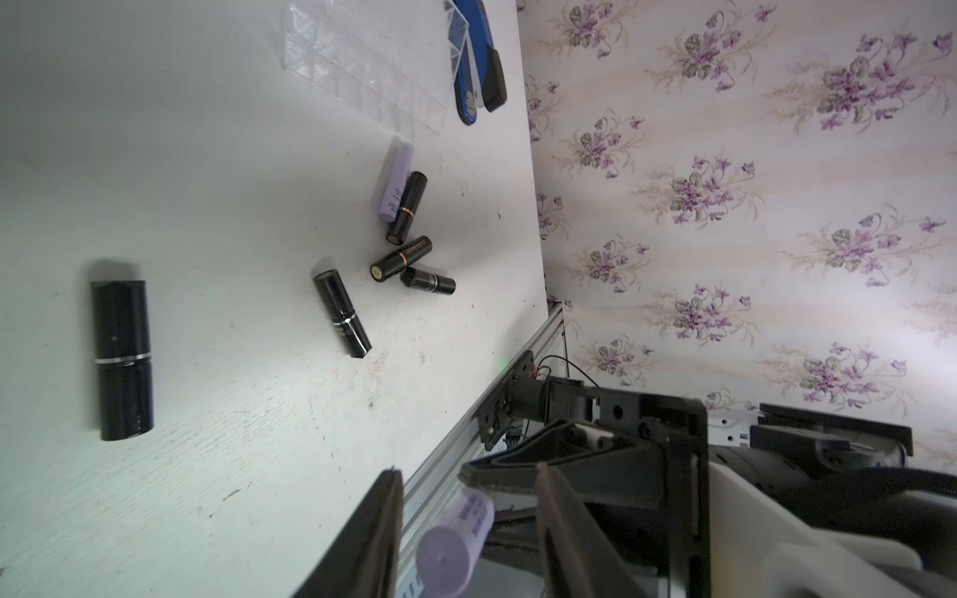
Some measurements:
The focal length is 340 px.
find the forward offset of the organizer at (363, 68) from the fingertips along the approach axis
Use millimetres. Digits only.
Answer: 311
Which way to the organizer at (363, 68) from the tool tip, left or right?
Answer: left
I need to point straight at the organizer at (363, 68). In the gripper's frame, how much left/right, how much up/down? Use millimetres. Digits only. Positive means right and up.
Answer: (-103, 124)
